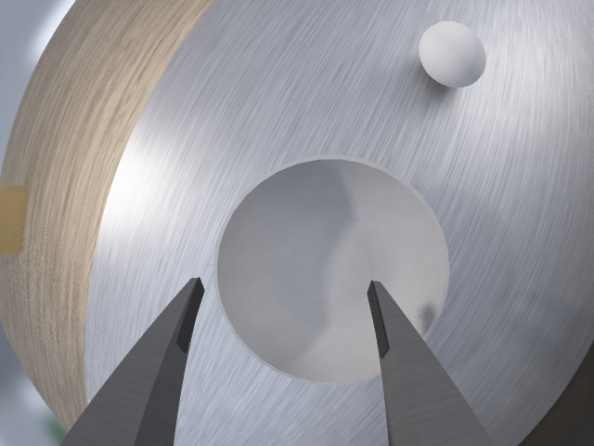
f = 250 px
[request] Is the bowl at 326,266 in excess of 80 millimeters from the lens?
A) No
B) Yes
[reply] B
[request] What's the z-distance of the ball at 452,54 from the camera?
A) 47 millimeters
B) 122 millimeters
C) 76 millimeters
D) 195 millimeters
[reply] B
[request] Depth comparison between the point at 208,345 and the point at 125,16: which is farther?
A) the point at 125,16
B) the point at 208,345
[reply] A
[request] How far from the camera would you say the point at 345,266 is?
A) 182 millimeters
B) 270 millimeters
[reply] A
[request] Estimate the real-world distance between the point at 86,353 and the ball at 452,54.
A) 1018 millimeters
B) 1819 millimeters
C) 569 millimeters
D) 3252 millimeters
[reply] C
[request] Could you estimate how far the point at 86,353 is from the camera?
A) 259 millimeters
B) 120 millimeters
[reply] A
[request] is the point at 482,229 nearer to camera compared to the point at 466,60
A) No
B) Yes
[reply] A
